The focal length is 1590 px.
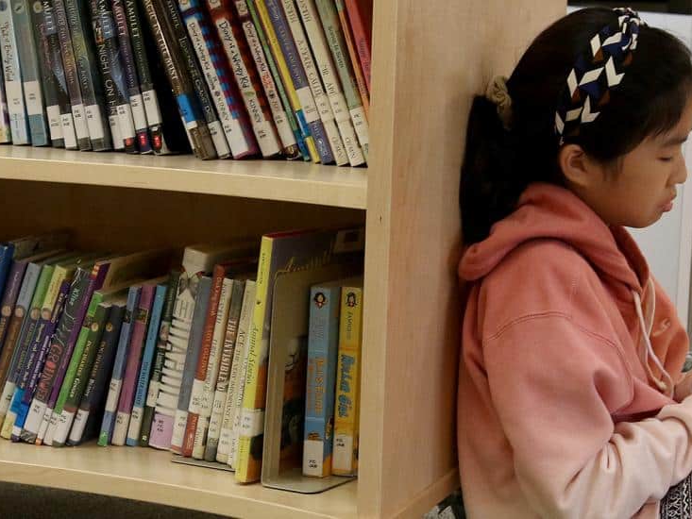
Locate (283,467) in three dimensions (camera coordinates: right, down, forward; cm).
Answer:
(-5, 18, 136)

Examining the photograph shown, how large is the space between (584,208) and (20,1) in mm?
534

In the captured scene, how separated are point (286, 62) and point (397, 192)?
21 cm

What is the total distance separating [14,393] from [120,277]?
148 mm

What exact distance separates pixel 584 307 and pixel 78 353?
0.47 metres

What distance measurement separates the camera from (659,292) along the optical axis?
159 centimetres

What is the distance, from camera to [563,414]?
4.09ft

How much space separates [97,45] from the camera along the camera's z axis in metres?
1.40

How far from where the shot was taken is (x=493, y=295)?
1.28 meters

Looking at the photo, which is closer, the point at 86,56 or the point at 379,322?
the point at 379,322

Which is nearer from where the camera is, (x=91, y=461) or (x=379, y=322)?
(x=379, y=322)

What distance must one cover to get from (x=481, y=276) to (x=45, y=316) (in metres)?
0.42

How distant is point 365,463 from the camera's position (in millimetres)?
1230

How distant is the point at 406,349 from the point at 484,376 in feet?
0.37

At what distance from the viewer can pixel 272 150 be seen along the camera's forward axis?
1.36 metres

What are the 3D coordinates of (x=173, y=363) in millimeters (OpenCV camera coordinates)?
(-156, 94, 1426)

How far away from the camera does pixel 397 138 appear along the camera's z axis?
45.5 inches

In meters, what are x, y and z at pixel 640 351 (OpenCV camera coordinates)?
(0.27, 0.08, 1.47)

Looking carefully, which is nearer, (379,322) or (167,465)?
(379,322)

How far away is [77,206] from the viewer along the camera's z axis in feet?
5.52

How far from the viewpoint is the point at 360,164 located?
1.31 m
